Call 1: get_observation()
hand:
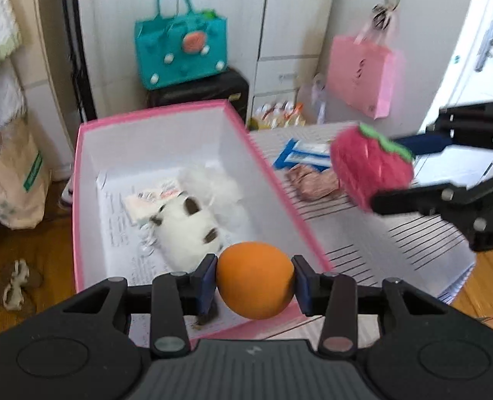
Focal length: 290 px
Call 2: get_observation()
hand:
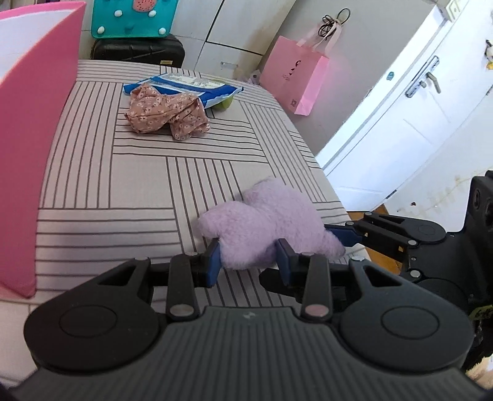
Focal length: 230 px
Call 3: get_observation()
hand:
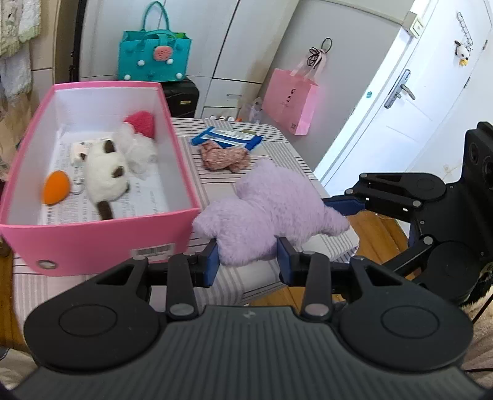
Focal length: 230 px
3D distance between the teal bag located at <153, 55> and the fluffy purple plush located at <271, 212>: 34 inches
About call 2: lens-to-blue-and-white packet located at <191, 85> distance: 10 inches
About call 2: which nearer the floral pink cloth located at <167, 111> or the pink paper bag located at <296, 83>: the floral pink cloth
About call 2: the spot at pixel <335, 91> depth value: 29 inches
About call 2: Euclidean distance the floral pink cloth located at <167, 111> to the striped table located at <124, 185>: 3 inches
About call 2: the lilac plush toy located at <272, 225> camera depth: 6 inches
